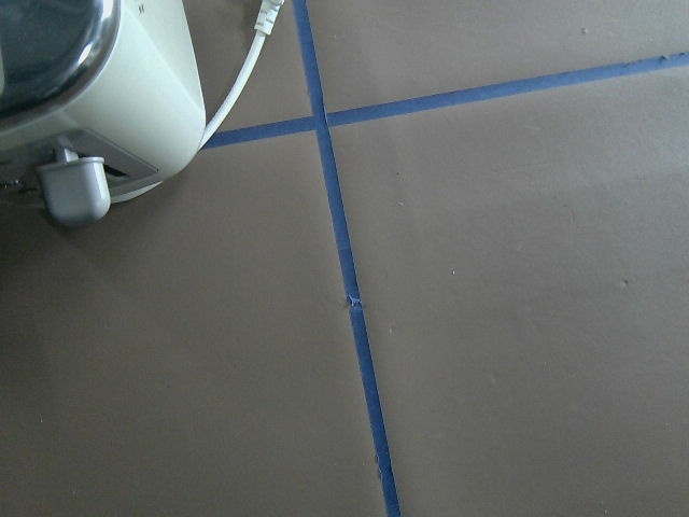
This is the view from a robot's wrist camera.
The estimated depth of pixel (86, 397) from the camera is 360 millimeters.
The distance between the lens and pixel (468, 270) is 374 millimeters.
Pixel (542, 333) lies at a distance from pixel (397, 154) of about 173 millimeters.
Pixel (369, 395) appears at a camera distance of 372 millimeters.
